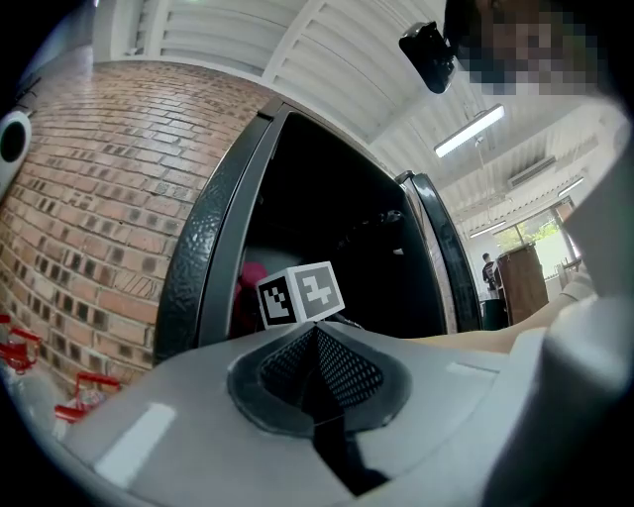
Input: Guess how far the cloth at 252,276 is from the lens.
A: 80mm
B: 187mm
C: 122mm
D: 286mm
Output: D
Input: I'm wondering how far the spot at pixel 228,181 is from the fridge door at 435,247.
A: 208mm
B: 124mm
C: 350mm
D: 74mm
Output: C
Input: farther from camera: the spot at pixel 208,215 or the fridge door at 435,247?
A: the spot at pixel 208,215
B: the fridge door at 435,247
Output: B
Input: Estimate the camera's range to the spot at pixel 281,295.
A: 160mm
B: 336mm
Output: A
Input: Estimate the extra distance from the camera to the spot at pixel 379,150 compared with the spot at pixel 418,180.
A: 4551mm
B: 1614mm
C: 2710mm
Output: B
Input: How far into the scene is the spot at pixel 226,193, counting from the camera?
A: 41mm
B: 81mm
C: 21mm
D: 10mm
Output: B
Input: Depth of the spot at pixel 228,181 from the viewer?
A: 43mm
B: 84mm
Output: B
